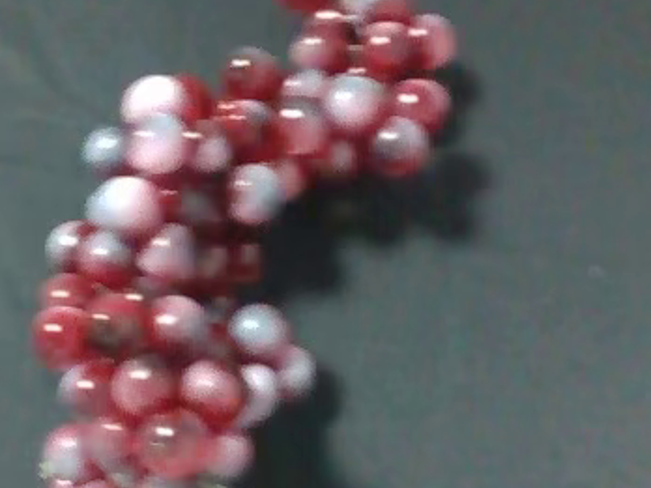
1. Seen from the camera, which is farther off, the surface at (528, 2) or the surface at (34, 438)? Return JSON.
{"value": "surface at (528, 2)"}
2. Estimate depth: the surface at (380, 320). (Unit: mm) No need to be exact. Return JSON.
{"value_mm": 404}
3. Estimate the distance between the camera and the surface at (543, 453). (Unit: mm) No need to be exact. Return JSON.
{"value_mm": 384}
